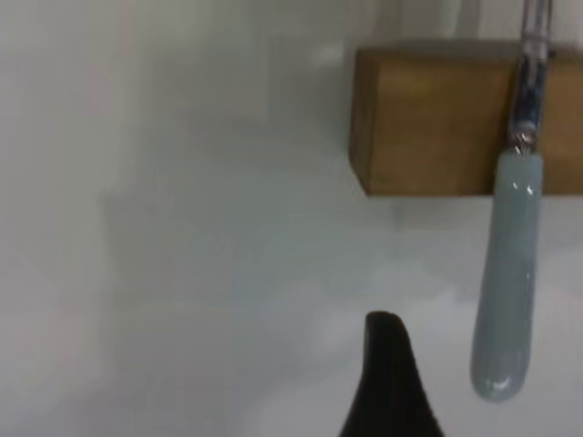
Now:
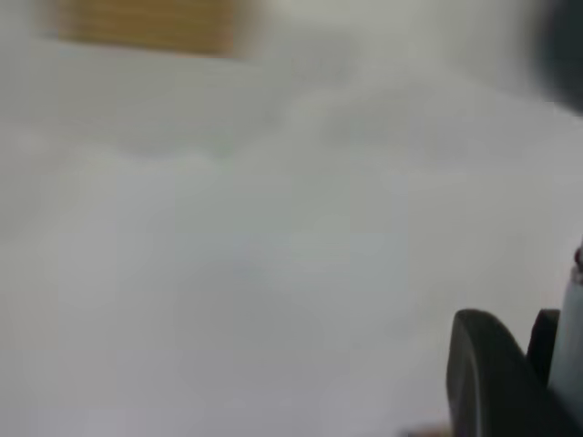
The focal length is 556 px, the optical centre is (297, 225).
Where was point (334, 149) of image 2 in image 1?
out of view
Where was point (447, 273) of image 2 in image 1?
out of view
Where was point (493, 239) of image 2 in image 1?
out of view
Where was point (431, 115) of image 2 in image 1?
out of view
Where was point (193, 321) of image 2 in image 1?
out of view
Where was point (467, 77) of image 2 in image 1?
out of view
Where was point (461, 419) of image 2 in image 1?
on the gripper
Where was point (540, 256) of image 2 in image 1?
out of view
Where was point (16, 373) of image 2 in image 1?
out of view
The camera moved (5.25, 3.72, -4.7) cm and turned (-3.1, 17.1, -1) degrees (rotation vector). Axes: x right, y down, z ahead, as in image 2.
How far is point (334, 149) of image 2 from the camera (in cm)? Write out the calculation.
Match in image 1: out of view, so can't triangulate
Estimated depth ≈ 26.2 cm
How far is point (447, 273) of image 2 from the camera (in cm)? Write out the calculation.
Match in image 1: out of view, so can't triangulate
Estimated depth ≈ 32.3 cm
